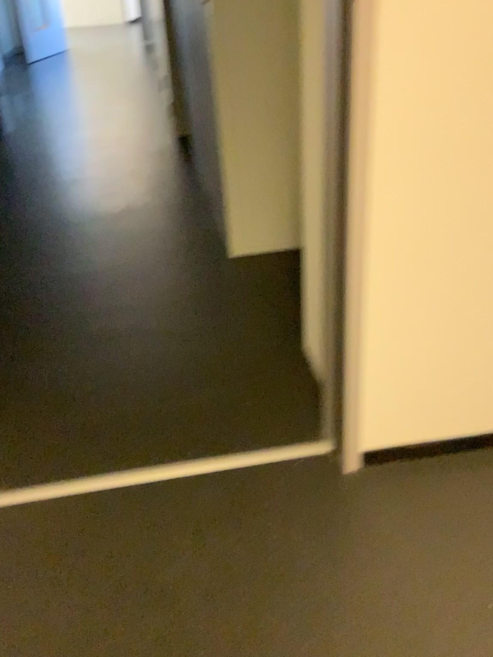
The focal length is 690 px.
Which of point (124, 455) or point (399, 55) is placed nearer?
point (399, 55)

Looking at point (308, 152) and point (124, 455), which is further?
point (124, 455)

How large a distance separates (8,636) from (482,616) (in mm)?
893

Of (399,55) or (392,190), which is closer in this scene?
(399,55)

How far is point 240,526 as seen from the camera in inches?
60.7

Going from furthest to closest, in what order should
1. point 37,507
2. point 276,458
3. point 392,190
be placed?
point 276,458 > point 37,507 > point 392,190

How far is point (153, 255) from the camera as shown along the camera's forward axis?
2.86 m

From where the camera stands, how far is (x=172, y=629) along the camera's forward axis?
1.33 m

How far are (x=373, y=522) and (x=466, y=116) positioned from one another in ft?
2.87

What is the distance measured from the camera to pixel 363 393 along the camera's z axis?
1.57 metres

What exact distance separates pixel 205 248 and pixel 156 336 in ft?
2.33

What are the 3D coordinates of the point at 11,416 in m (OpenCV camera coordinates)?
(-0.65, 0.24, 1.93)

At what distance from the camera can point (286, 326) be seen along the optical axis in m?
2.29

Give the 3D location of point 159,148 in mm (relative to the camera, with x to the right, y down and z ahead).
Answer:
(-534, -1111, 4226)

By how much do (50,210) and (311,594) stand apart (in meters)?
2.59

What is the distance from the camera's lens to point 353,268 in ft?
4.60

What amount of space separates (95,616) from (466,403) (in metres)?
0.94

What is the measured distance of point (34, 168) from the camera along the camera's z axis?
162 inches

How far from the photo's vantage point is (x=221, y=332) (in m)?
2.28

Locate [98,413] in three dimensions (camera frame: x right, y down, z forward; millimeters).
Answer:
(-408, 234, 1921)

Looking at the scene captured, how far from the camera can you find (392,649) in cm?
126

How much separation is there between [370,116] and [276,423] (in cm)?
88

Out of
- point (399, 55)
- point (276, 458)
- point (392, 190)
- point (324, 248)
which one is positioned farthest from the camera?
point (276, 458)
